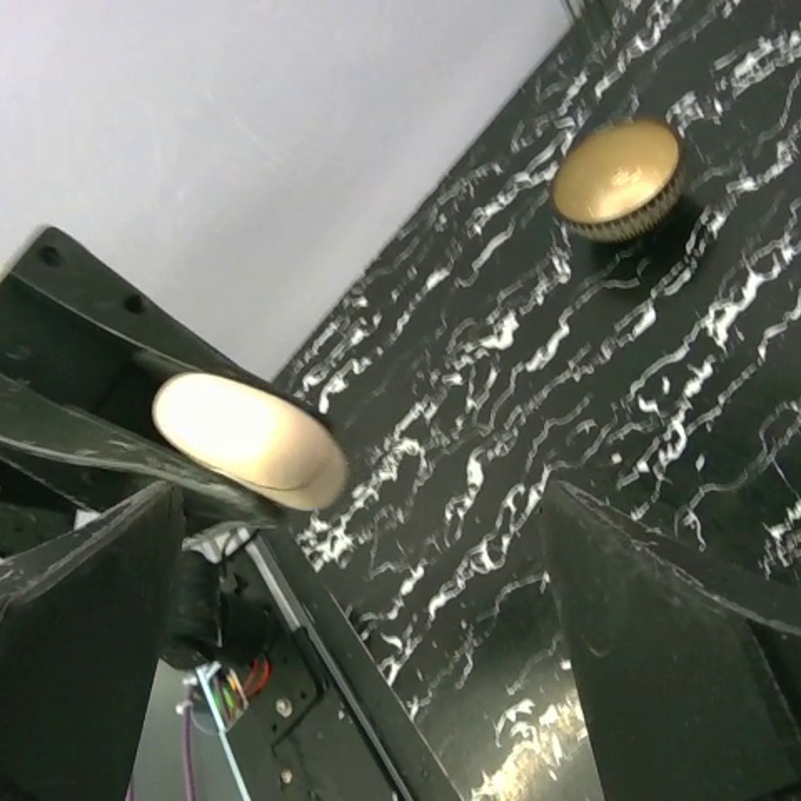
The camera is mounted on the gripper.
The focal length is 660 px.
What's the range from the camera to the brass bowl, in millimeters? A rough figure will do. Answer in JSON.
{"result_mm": 577}
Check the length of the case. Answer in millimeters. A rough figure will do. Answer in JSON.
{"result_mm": 58}
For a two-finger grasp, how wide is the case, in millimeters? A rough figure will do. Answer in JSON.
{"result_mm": 25}
